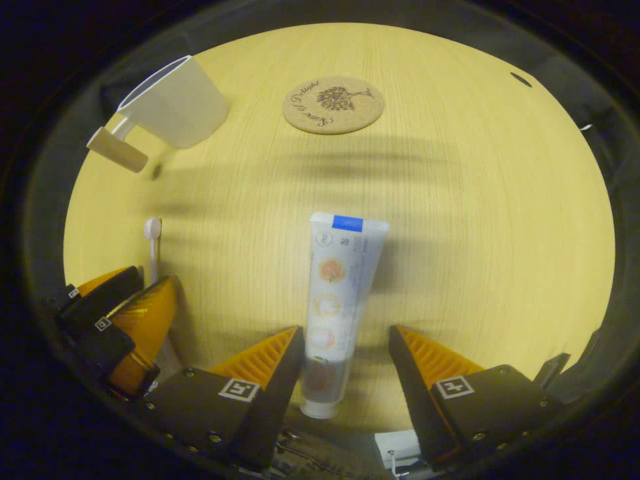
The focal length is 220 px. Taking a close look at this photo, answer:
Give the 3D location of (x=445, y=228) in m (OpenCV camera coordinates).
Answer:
(0.095, -0.011, 0.142)

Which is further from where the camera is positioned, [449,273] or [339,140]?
[339,140]

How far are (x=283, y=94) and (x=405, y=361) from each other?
281mm

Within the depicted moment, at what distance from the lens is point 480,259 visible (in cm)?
13.5

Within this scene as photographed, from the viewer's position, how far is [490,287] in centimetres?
13.1

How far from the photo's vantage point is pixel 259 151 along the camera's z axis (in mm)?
168

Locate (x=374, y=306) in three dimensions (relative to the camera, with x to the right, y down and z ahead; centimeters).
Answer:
(3.8, 5.4, 14.3)

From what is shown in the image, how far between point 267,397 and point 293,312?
86 mm

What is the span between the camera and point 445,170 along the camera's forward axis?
0.147m

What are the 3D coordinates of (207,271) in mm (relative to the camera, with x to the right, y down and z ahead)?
(-96, 29, 162)

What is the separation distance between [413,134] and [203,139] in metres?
0.203

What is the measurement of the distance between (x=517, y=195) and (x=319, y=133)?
19.8cm

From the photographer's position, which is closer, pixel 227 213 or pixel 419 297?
pixel 419 297

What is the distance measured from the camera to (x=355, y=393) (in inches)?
5.40

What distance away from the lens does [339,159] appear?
0.159 meters

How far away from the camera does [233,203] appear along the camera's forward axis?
0.542 feet

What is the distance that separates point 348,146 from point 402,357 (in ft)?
0.589

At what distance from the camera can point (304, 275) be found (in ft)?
0.499

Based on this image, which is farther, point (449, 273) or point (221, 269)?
point (221, 269)

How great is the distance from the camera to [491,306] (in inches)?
5.06

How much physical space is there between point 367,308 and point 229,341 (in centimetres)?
12.2
